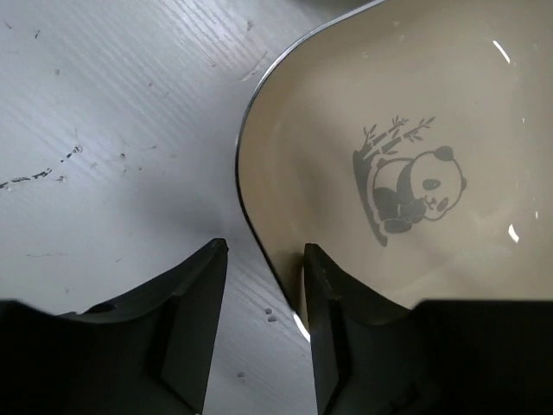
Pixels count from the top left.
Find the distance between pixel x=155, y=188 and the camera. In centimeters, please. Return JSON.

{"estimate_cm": 14.7}

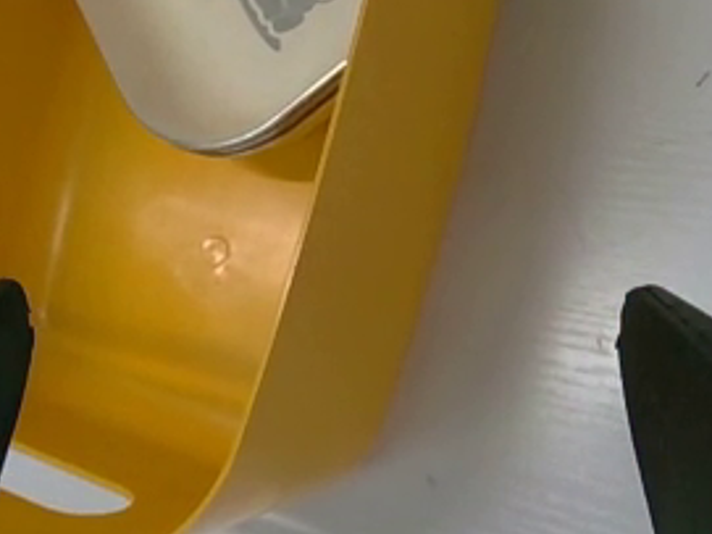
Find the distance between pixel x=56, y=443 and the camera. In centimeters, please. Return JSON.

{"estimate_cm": 36.9}

